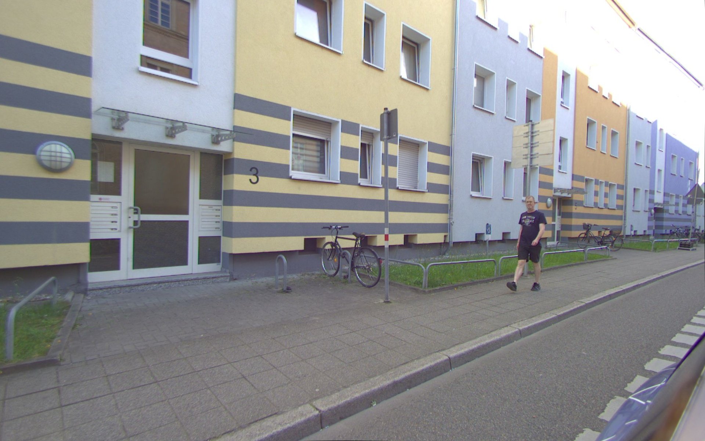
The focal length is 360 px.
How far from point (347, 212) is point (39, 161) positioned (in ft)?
17.8

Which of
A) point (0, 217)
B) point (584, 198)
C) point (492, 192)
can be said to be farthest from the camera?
point (584, 198)

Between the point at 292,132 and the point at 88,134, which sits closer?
the point at 88,134

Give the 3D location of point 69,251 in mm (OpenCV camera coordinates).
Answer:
(-3806, 465, 4985)

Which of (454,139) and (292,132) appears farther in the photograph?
(454,139)

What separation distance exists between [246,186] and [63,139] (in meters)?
2.69

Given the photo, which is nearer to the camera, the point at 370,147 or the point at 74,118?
the point at 74,118

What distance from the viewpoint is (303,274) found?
7.39m

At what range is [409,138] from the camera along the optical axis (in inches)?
393

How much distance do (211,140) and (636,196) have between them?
24904 mm

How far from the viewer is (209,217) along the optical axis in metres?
6.69

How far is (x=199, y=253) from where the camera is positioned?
258 inches

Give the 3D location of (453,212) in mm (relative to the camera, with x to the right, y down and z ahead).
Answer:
(3104, -106, 10738)

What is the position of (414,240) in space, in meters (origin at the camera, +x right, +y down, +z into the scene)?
(1.85, 0.65, 10.16)

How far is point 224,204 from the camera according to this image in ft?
22.3

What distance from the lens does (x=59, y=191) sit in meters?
4.89

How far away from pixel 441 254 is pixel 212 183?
22.7 ft

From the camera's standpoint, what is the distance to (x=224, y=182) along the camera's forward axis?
270 inches

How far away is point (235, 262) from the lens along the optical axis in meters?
6.70

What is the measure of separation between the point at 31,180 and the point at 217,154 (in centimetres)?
277

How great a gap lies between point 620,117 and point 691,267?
38.0 ft

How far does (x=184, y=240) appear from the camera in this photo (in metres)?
6.38

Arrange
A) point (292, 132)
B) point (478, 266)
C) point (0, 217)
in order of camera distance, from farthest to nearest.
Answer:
point (478, 266), point (292, 132), point (0, 217)
